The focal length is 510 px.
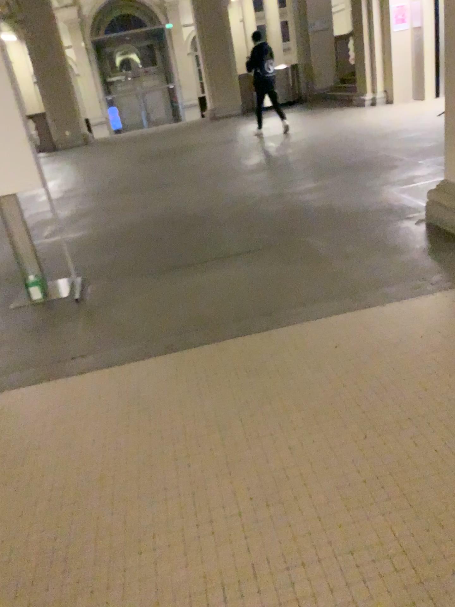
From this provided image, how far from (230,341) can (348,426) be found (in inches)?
34.2

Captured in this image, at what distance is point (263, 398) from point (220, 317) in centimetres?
82

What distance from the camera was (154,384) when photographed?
2.28 metres

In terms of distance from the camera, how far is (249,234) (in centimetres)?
402

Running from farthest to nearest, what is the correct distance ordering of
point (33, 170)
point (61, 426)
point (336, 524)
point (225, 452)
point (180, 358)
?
point (33, 170) → point (180, 358) → point (61, 426) → point (225, 452) → point (336, 524)

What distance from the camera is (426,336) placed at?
222 centimetres

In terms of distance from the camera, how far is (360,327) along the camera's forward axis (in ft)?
7.93

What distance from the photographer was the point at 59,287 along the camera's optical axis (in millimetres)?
3576

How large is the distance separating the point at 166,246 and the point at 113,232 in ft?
2.83

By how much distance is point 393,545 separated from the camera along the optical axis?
1.35 meters

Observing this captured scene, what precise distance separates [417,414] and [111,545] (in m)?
1.10

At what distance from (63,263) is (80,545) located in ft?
9.85

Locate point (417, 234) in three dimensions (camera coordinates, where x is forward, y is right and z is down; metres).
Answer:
(3.46, 1.30, -0.42)

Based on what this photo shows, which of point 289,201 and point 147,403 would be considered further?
point 289,201

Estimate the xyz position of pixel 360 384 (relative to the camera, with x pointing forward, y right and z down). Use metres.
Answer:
(2.01, 0.53, 0.34)

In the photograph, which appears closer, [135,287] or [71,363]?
[71,363]

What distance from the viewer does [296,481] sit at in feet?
5.28

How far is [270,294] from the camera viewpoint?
2.94 meters

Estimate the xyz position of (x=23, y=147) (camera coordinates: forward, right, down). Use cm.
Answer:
(321, -128, -94)

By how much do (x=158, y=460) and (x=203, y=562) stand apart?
18.4 inches

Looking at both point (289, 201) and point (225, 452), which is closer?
point (225, 452)

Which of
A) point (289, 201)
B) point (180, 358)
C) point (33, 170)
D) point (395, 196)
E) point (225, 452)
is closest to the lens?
point (225, 452)

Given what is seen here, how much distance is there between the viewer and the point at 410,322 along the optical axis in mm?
2367
